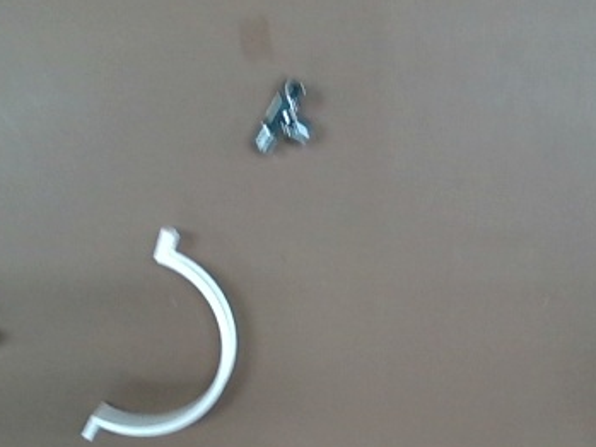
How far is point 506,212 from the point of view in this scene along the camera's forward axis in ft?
1.744

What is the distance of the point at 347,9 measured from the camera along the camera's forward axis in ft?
1.729

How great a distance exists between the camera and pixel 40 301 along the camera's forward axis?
0.566 meters

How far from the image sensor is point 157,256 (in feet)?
1.789

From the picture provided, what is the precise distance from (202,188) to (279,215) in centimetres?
6.7

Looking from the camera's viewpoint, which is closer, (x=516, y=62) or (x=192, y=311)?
(x=516, y=62)

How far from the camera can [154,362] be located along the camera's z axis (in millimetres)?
563

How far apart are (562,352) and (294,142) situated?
0.281 meters

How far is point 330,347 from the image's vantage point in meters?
0.552

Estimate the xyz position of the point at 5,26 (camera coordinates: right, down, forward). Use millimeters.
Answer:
(-233, -156, 548)

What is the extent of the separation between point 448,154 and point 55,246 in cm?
33.3

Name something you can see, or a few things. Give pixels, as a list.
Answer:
- ring (226, 335)

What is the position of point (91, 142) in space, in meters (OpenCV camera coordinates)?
(-0.168, -0.065, 0.551)

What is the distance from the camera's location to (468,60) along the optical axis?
524 millimetres

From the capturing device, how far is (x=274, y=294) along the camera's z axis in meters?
0.551

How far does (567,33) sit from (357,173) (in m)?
0.192
